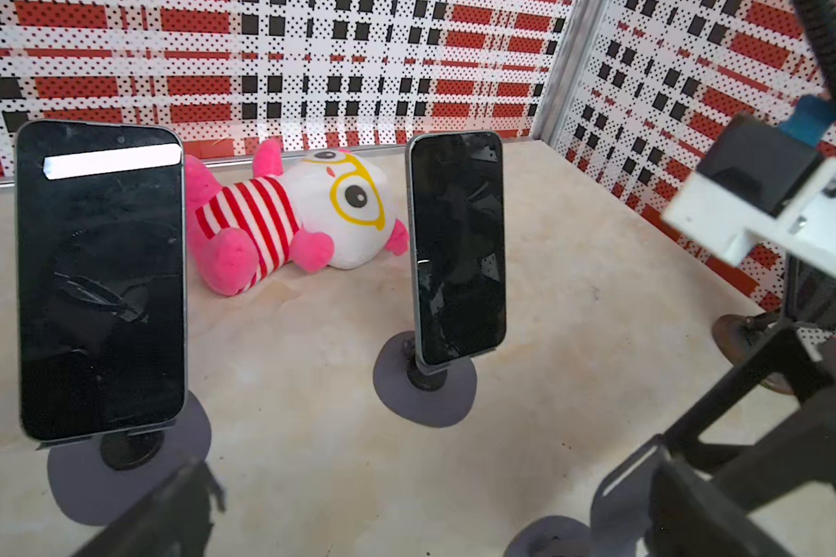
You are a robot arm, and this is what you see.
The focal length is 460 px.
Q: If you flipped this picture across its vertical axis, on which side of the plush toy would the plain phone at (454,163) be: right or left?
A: left
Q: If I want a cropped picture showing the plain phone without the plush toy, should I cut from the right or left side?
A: left
